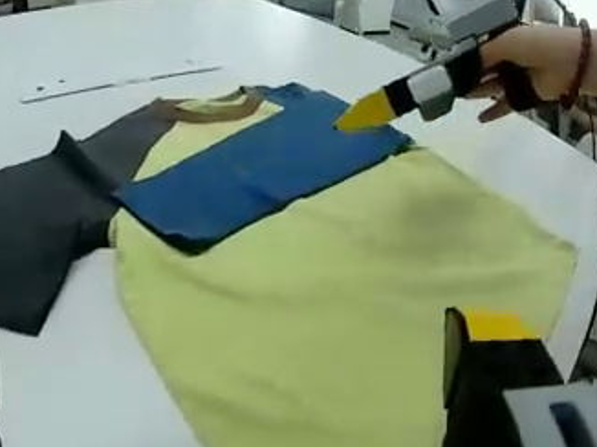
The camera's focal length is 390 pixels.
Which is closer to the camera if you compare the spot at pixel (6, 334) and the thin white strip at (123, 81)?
The spot at pixel (6, 334).
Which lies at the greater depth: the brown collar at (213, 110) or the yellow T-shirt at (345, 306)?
The farther one is the brown collar.
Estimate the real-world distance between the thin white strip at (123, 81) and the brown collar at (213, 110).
5.9 inches or so.
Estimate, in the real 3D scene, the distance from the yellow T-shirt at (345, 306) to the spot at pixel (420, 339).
~2.2 inches
